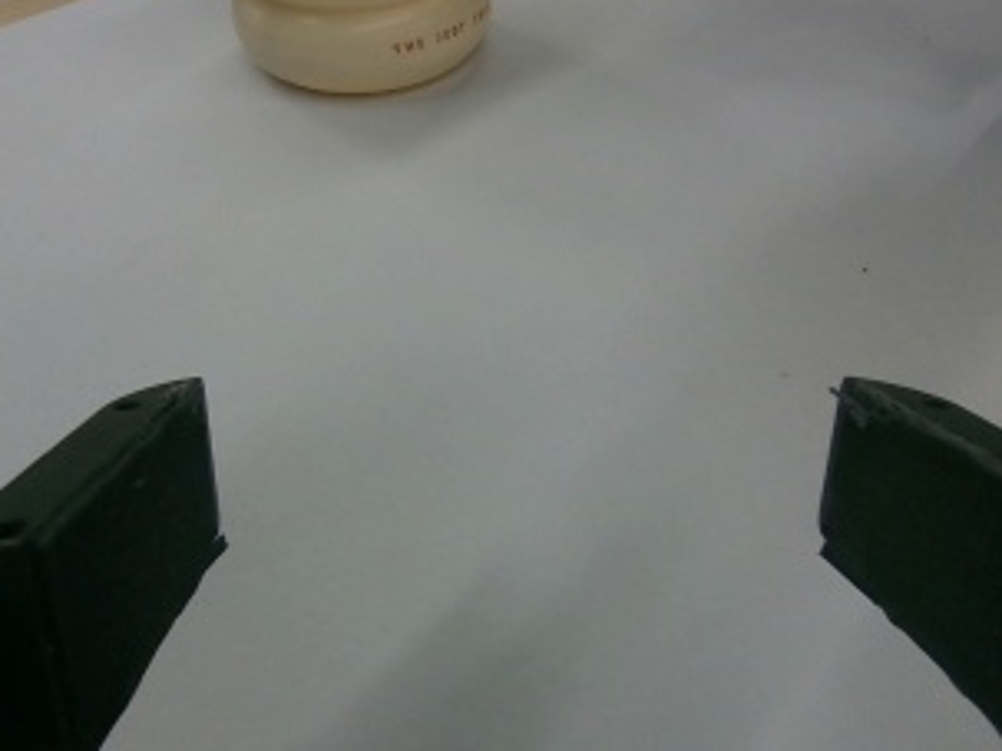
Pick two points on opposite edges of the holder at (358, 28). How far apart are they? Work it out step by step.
Real size ≈ 9.1 cm
Opposite edges: (239, 29), (484, 29)
Size in the image = 484 - 239 = 245 px
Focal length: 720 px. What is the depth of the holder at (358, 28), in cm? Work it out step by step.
Distance from the camera = focal length · real size / size in the image = 720 · 9.1 / 245 = 26.7 cm
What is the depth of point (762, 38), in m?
0.303
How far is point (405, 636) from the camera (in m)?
0.139
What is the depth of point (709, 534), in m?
0.152
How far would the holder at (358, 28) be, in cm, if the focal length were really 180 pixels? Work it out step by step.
Distance from the camera = focal length · real size / size in the image = 180 · 9.1 / 245 = 6.7 cm
